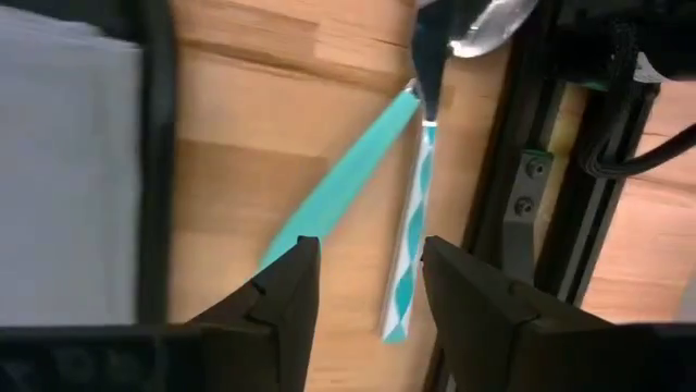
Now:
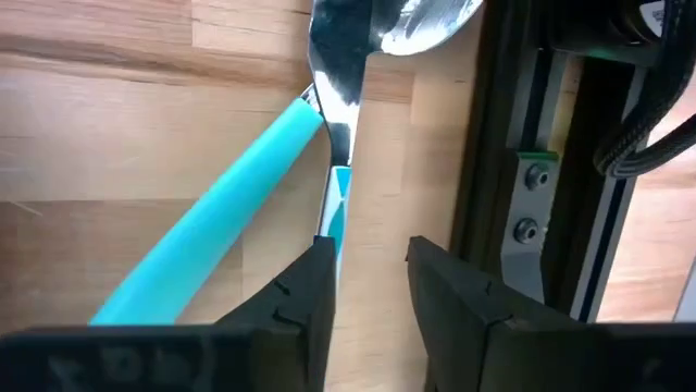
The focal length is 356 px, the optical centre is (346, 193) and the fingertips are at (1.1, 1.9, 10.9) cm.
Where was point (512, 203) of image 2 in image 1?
[515, 184]
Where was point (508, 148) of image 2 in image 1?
[516, 146]
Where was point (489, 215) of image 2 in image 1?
[499, 193]
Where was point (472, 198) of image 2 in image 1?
[489, 184]
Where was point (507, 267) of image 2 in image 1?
[506, 232]
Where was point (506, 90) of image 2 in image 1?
[519, 105]
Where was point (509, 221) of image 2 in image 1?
[511, 197]
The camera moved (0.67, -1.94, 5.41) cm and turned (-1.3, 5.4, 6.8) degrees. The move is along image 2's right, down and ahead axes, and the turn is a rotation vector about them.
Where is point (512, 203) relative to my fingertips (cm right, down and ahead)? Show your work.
Same point in image 1: (515, 184)
Lens distortion: small
With the camera's turn undone = (515, 184) rotated by (1.3, -5.4, -6.8) degrees = (473, 159)
Parallax in y = 159 - 203 = -44 px
Pixels from centre = 159 - 193 = -34 px
Depth = (focal length * move down - pixels from centre * move ahead) / parallax = (356 * (-1.94) - (-34) * 5.41) / (-44) = (-690.64 - (-183.94)) / (-44) = -506.7 / (-44) = 11.5 cm
Right of the camera = (x - centre x) * depth / focal length = (512 - 346) * 11.5 / 356 = 5.4 cm
Down from the camera = (y - centre y) * depth / focal length = (203 - 193) * 11.5 / 356 = 0.3 cm
Offset = (right, down, depth) - fingertips = (5.4, 0.3, 11.5) - (1.1, 1.9, 10.9) = (4.3, -1.6, 0.6) cm
Between the fingers? maybe
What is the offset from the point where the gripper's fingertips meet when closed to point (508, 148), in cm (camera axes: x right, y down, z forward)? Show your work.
Same point in image 1: (516, 146)
Lens distortion: small
With the camera's turn undone = (516, 146) rotated by (1.3, -5.4, -6.8) degrees = (470, 123)
Parallax in x = 470 - 508 = -38 px
Pixels from centre = 470 - 346 = 124 px
Depth = (focal length * move right - pixels from centre * move ahead) / parallax = (356 * 0.67 - 124 * 5.41) / (-38) = (238.52 - 670.84) / (-38) = -432.32 / (-38) = 11.4 cm
Right of the camera = (x - centre x) * depth / focal length = (508 - 346) * 11.4 / 356 = 5.2 cm
Down from the camera = (y - centre y) * depth / focal length = (148 - 193) * 11.4 / 356 = -1.4 cm
Offset = (right, down, depth) - fingertips = (5.2, -1.4, 11.4) - (1.1, 1.9, 10.9) = (4.1, -3.3, 0.5) cm
Between the fingers? no
